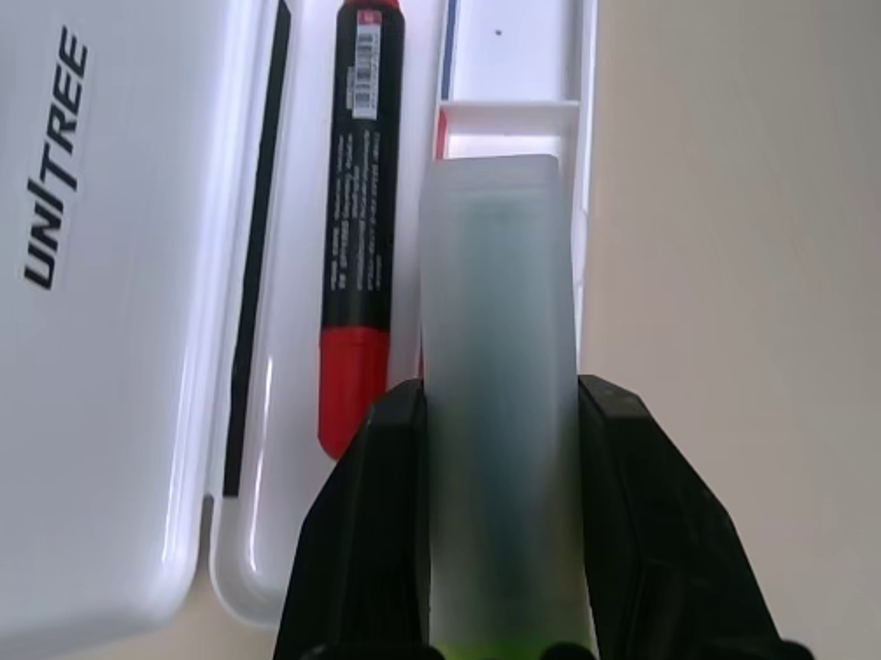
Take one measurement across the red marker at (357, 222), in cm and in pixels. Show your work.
Physical span: about 1.7 cm
Edges: (327, 221), (392, 225)
Span in pixels = sqrt((392 - 327)^2 + (225 - 221)^2) = 65 px
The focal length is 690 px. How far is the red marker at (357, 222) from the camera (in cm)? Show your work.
Depth = focal length * physical span / span in pixels = 690 * 1.7 / 65 = 18.0 cm
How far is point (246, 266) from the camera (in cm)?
18.4
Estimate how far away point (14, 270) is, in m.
0.134
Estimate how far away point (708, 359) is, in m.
0.175
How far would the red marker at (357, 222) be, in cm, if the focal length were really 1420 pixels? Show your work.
Depth = focal length * physical span / span in pixels = 1420 * 1.7 / 65 = 37.1 cm
